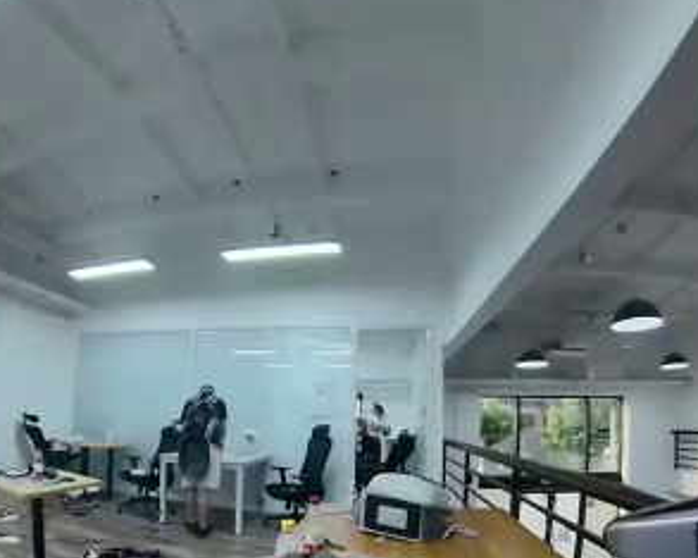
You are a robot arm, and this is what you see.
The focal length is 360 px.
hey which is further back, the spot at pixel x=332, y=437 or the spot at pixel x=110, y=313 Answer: spot at pixel x=110, y=313
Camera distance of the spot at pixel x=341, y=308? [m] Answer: 4.60
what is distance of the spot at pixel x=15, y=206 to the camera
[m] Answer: 3.73
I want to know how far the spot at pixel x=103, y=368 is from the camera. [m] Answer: 4.62
